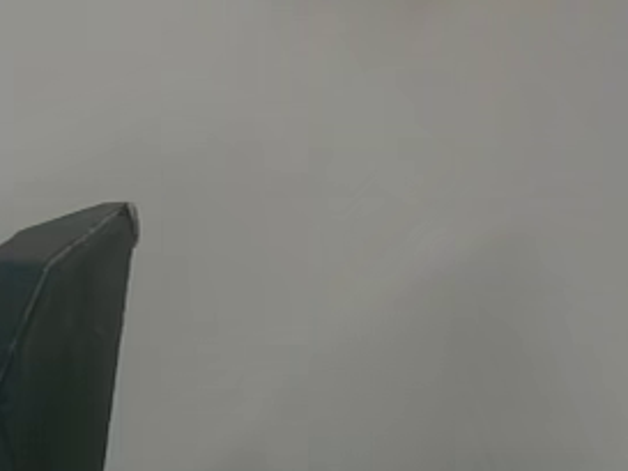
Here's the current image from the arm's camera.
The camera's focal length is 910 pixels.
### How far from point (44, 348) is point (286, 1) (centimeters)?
Straight line: 11.3 centimetres.

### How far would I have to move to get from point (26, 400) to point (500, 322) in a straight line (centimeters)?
7.5 centimetres or so.

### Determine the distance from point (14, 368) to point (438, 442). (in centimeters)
~6.7 centimetres

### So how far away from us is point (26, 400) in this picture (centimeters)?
It's about 6.7 centimetres away.

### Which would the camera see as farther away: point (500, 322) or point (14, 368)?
Point (500, 322) is further away.

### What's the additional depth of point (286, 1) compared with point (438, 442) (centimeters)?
Point (286, 1) is farther by 5.1 centimetres.

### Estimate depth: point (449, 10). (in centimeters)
It's roughly 16.5 centimetres from the lens.

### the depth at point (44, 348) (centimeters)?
Estimated at 7.1 centimetres.

